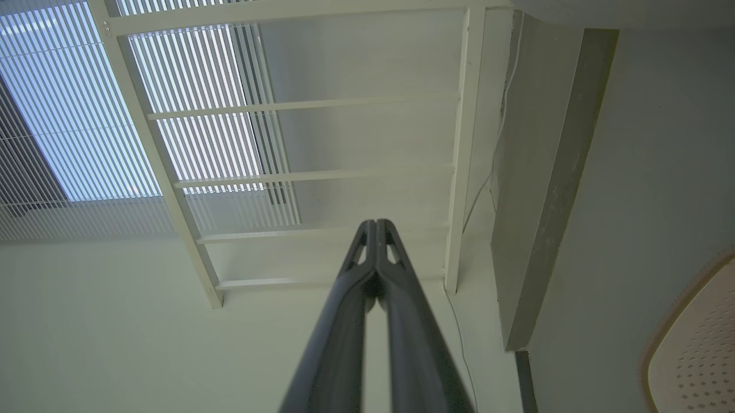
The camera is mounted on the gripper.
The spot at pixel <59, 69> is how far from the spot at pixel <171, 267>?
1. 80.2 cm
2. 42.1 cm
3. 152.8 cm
1. 80.2 cm
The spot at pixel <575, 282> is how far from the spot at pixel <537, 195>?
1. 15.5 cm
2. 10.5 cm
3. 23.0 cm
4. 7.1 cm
3. 23.0 cm
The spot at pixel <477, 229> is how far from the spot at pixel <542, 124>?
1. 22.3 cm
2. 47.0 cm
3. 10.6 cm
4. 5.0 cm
2. 47.0 cm
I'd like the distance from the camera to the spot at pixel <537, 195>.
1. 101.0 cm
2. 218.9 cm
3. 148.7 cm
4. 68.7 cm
4. 68.7 cm
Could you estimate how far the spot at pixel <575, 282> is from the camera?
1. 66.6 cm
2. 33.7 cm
1. 66.6 cm
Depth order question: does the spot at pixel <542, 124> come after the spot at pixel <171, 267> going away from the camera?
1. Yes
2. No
2. No
